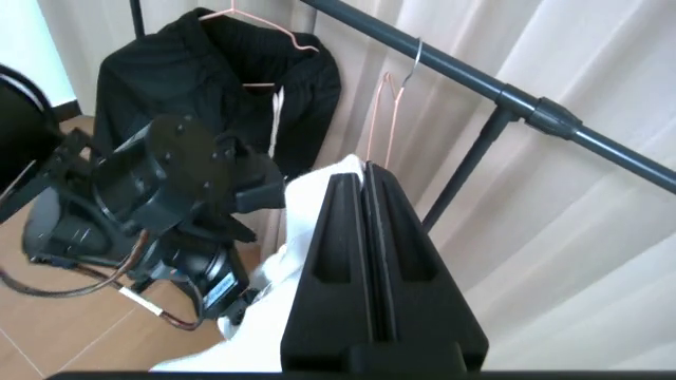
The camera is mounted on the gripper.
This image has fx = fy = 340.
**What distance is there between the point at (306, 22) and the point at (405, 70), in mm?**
Looks like 242 millimetres.

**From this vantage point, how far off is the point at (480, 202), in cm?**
Around 83.3 centimetres.

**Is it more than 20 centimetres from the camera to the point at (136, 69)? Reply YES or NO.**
YES

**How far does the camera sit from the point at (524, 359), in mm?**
Approximately 995 millimetres.

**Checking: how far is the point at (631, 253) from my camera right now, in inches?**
Looks like 25.4 inches.

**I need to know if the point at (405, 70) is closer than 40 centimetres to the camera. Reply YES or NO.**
NO

